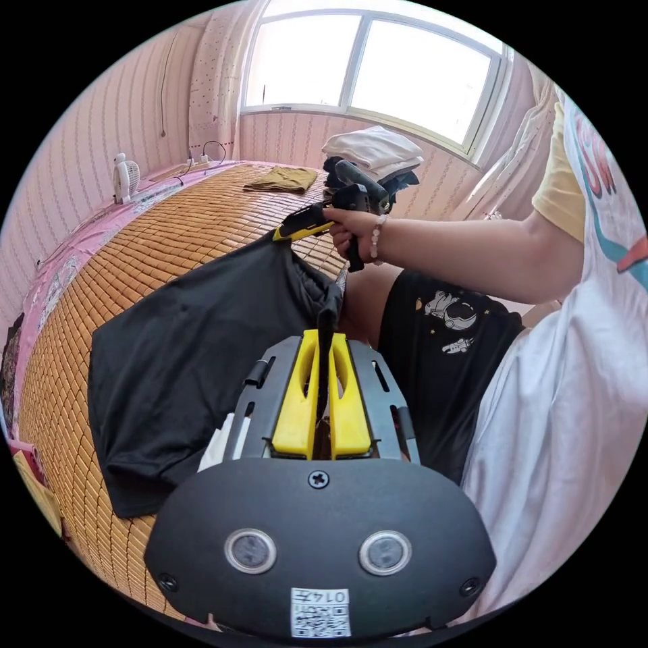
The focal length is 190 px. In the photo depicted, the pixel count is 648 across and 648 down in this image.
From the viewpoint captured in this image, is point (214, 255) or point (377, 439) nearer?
point (377, 439)

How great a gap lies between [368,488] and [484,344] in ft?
0.72

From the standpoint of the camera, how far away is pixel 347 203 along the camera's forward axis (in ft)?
0.81

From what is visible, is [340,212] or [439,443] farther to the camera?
[340,212]

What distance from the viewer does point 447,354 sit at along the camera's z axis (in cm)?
20.4

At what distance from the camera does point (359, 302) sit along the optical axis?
1.153 feet

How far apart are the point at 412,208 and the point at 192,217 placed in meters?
1.46

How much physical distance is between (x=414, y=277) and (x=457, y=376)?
16.3 cm

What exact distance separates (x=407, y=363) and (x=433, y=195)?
148.5 cm

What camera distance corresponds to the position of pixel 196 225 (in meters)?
0.43

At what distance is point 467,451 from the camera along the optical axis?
142 mm

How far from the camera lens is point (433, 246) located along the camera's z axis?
0.19 metres

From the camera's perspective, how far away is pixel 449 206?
42.39 inches

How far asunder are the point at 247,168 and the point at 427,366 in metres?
1.24

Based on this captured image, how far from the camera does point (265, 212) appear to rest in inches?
19.18

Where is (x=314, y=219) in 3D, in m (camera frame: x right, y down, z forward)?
(-0.018, -0.169, 0.262)

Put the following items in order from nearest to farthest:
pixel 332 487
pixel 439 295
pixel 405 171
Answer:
1. pixel 332 487
2. pixel 439 295
3. pixel 405 171

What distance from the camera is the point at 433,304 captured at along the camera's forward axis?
9.40 inches

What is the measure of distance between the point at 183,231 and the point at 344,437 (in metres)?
0.63

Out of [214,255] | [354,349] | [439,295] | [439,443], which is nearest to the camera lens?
[354,349]

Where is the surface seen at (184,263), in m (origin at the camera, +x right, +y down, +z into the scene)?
(-0.320, -0.149, 0.343)

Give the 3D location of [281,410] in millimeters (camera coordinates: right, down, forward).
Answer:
(-18, 32, 71)

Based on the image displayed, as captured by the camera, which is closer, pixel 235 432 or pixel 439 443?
pixel 235 432
